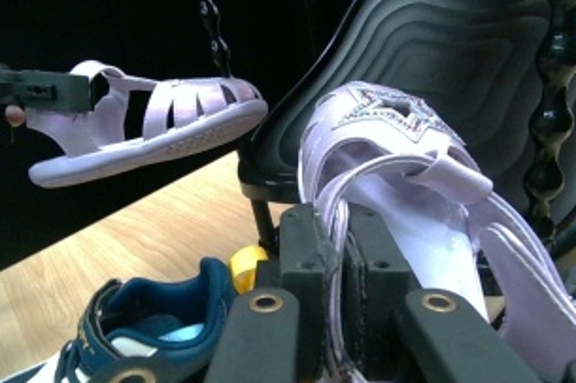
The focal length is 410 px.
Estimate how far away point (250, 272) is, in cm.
25.3
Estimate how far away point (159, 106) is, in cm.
26.6
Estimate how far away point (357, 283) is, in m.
0.079
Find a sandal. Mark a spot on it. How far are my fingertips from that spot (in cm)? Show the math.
Where the fingertips would meet: at (324, 236), depth ~ 11.2 cm
Sandal: at (204, 112), depth ~ 26.4 cm
Forward = object depth - fingertip depth = 26.4 - 11.2 = 15.2 cm
Right of the fingertips ~ -6.5 cm
Down from the fingertips ~ -7.1 cm
Distance = sqrt(forward**2 + right**2 + down**2) = sqrt(15.2**2 + (-6.5)**2 + (-7.1)**2) = 18.0 cm
